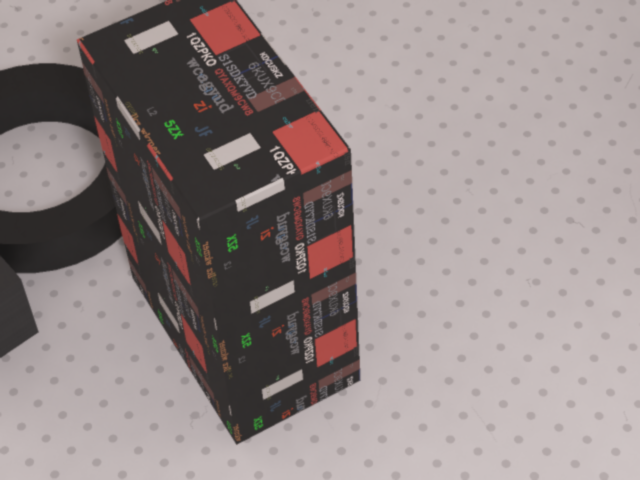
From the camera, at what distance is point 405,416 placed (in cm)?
73.9

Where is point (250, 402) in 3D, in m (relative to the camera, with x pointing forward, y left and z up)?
(0.712, 0.030, -0.070)

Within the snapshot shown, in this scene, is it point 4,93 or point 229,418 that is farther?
point 4,93

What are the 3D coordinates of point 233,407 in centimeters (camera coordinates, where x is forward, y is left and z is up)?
(70.8, 3.7, -7.2)

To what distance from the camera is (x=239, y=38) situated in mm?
649

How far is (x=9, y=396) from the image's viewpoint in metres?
0.754

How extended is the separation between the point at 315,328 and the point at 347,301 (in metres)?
0.018

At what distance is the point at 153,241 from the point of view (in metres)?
0.696

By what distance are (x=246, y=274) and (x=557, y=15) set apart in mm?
313

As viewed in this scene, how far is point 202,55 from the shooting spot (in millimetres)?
645

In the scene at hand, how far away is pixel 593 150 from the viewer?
82.3 cm

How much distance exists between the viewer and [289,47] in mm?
873

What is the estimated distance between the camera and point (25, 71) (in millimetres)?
838

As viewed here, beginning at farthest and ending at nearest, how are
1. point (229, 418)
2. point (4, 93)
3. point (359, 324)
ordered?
point (4, 93) > point (359, 324) > point (229, 418)

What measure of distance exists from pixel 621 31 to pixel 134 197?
1.016 ft

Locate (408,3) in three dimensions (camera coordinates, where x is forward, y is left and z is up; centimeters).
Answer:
(88.8, -4.7, 12.7)

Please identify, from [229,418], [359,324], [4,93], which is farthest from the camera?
[4,93]

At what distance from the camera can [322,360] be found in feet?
2.358

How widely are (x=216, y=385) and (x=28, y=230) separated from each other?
0.132 m

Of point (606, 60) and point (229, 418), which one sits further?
point (606, 60)

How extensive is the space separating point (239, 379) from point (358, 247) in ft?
0.414

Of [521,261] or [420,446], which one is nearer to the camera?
[420,446]

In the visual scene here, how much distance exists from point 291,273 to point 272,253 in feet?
0.067
